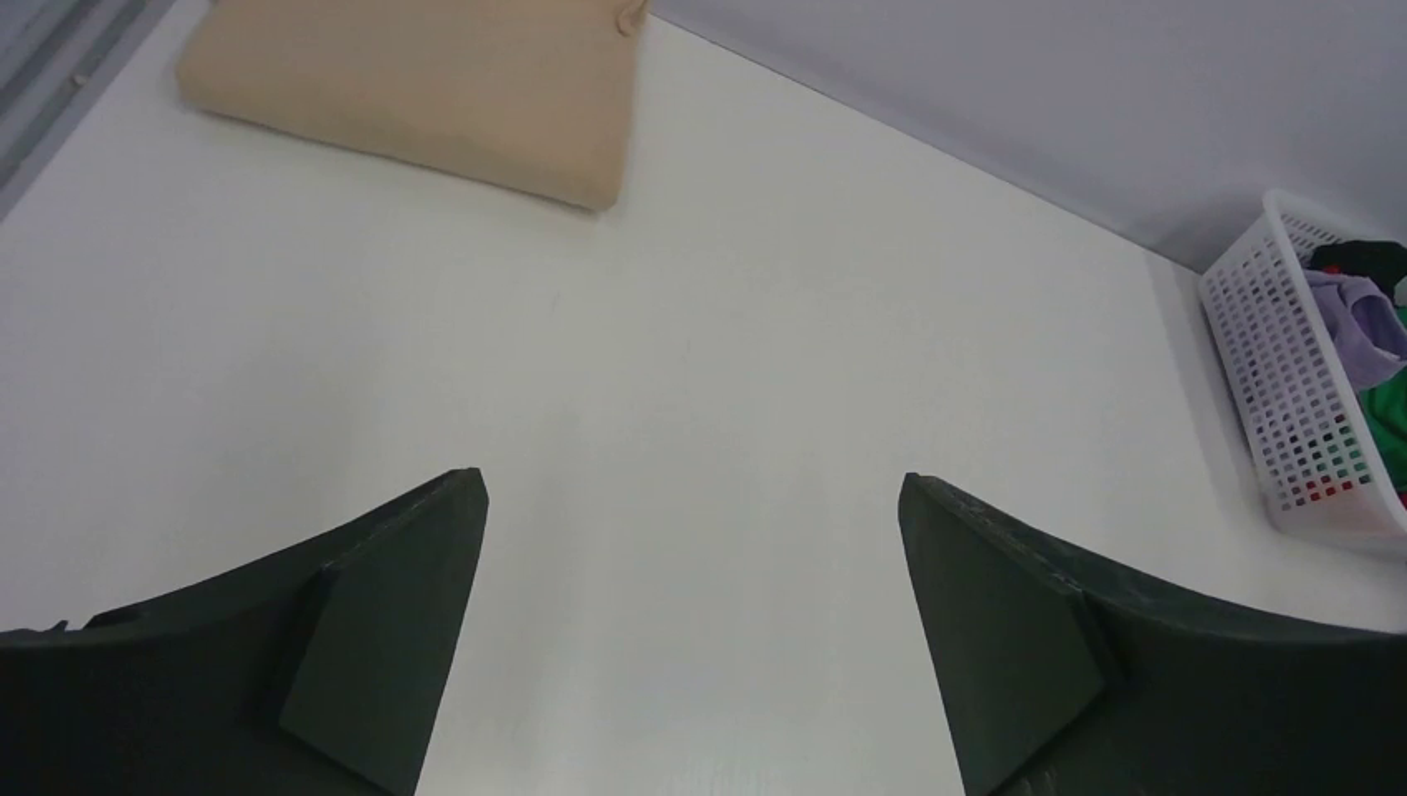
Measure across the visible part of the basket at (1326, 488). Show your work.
Real size ≈ 32.8 cm
Edge pixels: (1285, 193), (1314, 540)
Size in pixels = √((1314 − 1285)² + (540 − 193)²) = 348 px
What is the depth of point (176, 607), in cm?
7.8
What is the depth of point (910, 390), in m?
0.52
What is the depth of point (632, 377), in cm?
43.2
